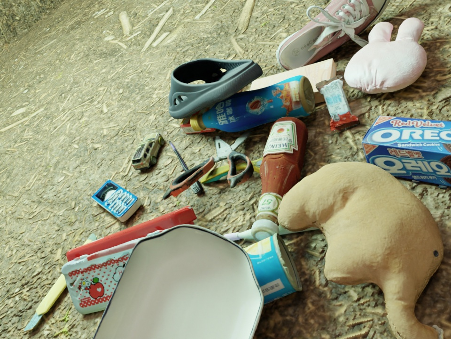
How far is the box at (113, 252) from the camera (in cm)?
62.9
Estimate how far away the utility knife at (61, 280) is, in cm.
69.0
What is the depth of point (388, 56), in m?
0.65
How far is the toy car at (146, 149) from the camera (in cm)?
83.2
